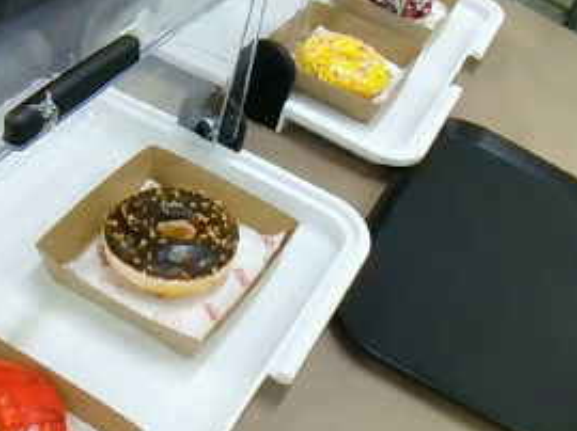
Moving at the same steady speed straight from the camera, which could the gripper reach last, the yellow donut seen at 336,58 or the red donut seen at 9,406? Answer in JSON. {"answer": "the yellow donut"}
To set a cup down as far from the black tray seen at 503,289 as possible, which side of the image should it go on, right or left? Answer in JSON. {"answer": "left"}
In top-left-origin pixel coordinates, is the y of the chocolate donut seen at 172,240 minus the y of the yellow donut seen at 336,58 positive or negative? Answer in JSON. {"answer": "positive"}
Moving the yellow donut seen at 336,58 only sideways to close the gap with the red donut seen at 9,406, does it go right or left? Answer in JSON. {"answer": "left"}
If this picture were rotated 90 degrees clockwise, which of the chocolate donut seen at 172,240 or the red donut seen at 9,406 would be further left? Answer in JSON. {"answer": "the red donut"}
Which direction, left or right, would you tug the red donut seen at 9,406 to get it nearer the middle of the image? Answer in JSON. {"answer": "right"}
